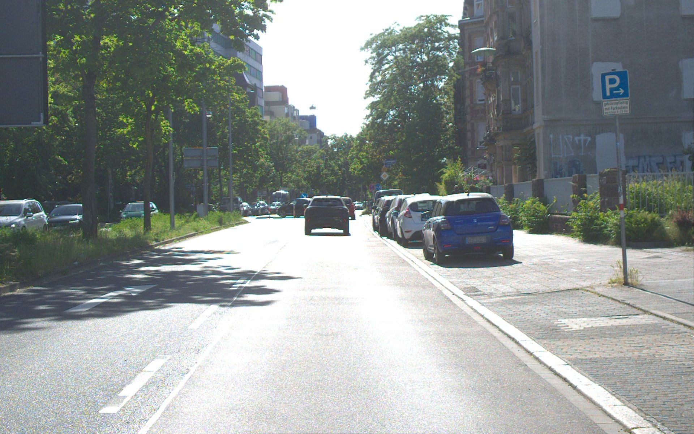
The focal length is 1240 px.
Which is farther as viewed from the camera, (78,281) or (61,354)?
(78,281)

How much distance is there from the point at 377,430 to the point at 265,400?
4.25ft

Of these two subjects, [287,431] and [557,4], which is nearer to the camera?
[287,431]

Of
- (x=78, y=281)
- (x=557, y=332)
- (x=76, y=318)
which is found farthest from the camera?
(x=78, y=281)

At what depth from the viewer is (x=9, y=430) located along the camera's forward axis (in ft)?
26.5

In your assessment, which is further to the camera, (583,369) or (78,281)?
(78,281)

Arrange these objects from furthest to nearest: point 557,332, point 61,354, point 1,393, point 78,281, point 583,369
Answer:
point 78,281, point 557,332, point 61,354, point 583,369, point 1,393

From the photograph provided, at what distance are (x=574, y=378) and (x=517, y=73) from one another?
172 feet

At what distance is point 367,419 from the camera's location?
8598mm

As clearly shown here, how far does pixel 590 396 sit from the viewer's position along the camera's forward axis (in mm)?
9697

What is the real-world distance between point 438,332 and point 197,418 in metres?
5.84

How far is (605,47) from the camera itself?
54.7 meters

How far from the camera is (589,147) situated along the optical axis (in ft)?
180

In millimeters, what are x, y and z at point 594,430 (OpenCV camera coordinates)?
(1674, 1452, 8309)

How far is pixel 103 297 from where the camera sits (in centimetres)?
1840

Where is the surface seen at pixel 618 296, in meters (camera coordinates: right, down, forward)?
(3.82, 1.17, 17.26)

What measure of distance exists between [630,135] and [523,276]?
33467 mm

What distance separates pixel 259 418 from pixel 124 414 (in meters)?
0.94

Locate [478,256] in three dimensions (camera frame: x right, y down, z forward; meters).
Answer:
(3.18, 1.03, 29.46)

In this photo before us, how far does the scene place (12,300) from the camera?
1791 centimetres

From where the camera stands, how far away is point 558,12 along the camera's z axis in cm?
5476

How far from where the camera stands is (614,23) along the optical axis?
179 feet

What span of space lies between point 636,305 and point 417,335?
3856 millimetres
